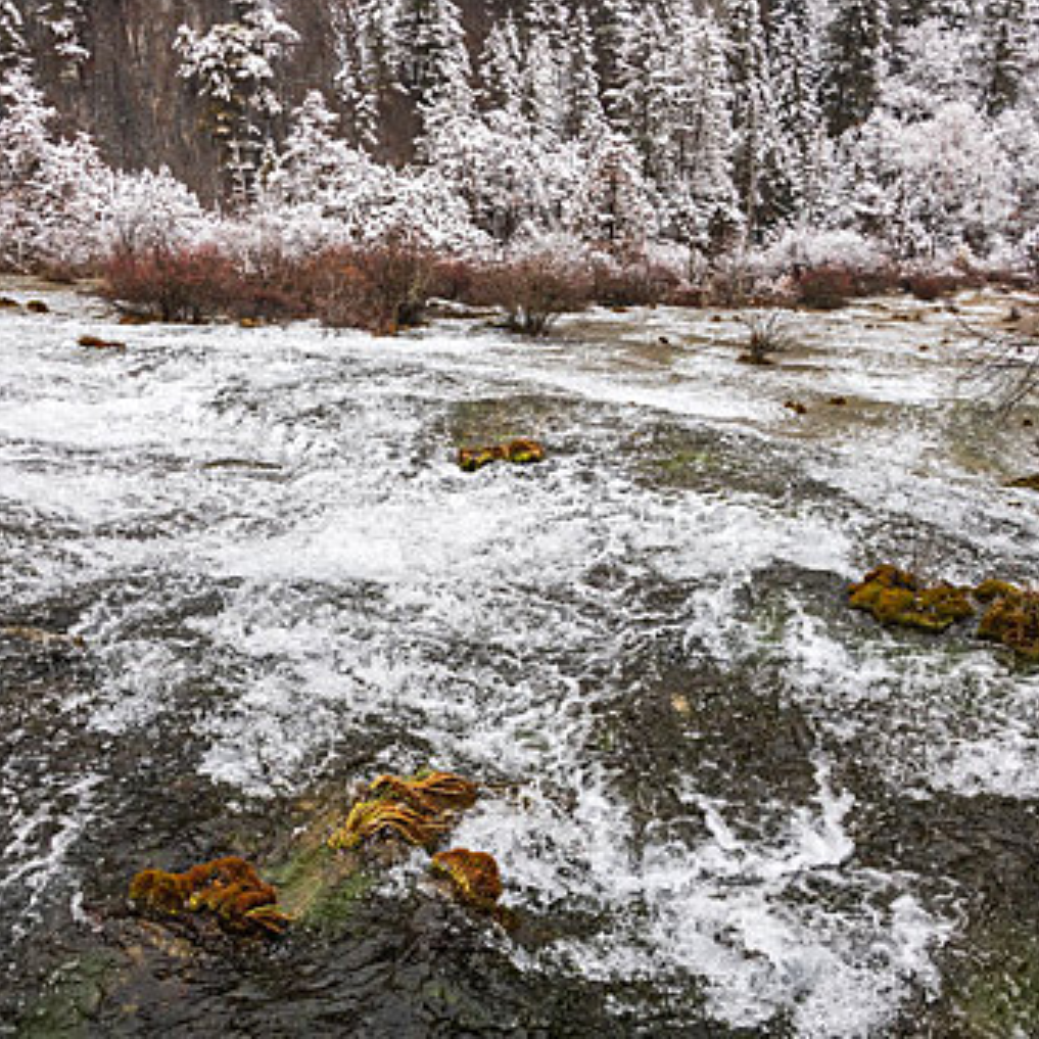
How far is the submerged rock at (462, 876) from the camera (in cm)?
265.8
